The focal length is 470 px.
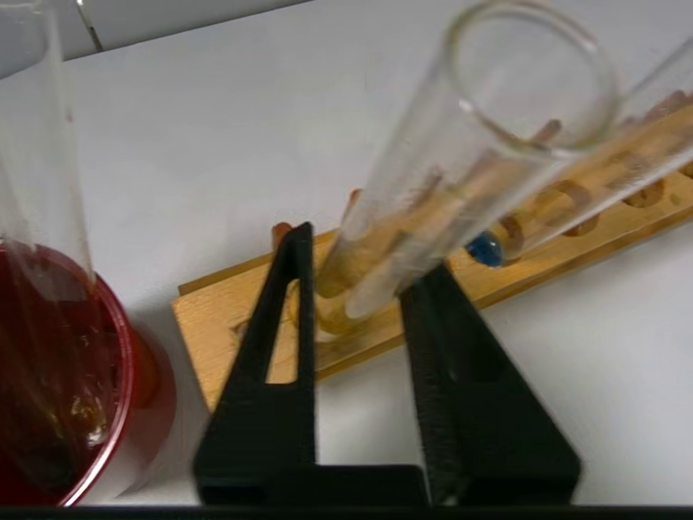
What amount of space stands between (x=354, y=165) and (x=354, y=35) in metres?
0.092

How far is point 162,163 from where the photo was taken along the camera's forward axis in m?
0.238

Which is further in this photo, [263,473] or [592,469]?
[592,469]

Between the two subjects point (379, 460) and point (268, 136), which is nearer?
point (379, 460)

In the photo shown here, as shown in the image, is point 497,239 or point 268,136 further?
point 268,136

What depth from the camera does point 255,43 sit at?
274mm

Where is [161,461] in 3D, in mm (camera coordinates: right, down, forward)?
(-79, 86, 194)

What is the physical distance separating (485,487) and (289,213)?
0.188 m

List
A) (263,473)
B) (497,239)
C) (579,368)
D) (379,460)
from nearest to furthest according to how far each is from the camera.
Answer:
(263,473), (497,239), (379,460), (579,368)

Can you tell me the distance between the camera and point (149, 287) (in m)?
0.215

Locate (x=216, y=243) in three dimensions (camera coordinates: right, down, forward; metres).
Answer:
(-0.065, -0.009, 0.228)

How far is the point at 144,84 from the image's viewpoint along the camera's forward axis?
253 mm

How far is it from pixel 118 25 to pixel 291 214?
148mm

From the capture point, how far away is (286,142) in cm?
25.4

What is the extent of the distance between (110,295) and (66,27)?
0.643 ft

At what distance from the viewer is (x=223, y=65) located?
26.5cm

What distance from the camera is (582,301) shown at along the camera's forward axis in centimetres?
25.2

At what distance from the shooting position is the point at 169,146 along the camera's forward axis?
242mm

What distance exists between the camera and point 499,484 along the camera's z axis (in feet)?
0.219

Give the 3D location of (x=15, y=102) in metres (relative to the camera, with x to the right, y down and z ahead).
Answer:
(-0.179, -0.085, 0.238)

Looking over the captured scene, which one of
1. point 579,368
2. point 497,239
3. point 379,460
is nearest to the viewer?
point 497,239

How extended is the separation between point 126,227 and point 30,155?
66 mm

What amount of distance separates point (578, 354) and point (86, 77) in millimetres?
301
